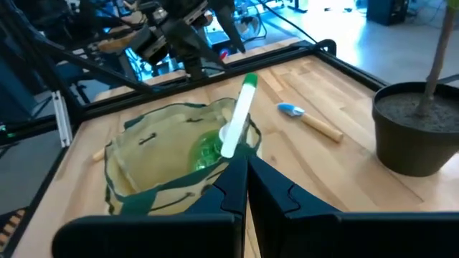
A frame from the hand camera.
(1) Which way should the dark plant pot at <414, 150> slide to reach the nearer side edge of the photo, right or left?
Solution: Right
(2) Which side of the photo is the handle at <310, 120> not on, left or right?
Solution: Left
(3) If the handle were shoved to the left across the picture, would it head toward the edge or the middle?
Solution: The middle
